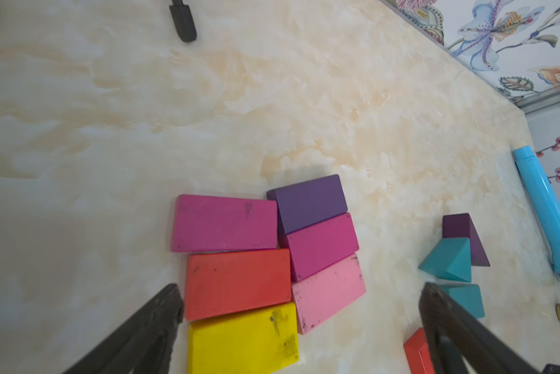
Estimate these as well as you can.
**How much does the magenta brick at 217,223 measure along its longest side?**
about 59mm

**Camera-to-dark purple triangular block at 457,225 range?**
about 270mm

**What's the distance from my viewpoint to the magenta brick at 217,223?**
about 141mm

**Can you see whether the teal block at 447,262 or the yellow brick at 246,344 is farther from the camera?**
the teal block

